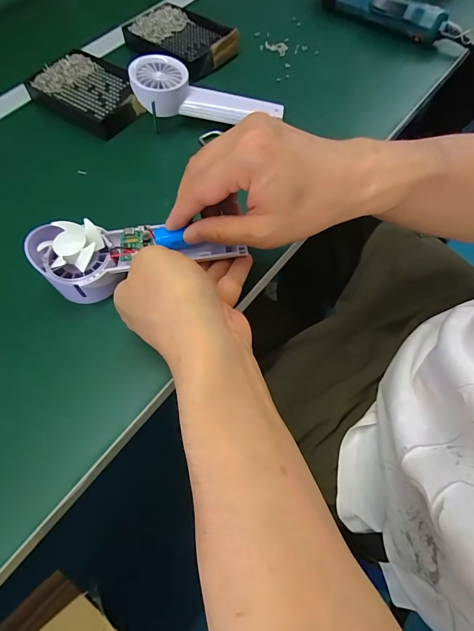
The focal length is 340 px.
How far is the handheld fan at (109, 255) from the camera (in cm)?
29.4
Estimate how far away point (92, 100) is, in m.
0.41
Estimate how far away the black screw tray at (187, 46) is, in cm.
46.4
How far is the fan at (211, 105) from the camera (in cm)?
39.4
